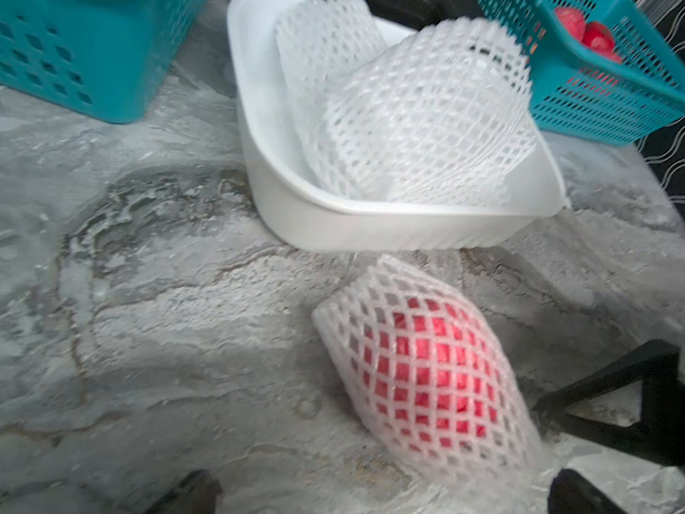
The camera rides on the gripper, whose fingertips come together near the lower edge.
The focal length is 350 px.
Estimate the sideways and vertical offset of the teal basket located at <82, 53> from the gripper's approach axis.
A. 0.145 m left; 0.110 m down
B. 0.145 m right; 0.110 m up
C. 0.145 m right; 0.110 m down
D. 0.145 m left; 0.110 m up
D
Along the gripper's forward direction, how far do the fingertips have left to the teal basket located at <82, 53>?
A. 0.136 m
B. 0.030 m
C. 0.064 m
A
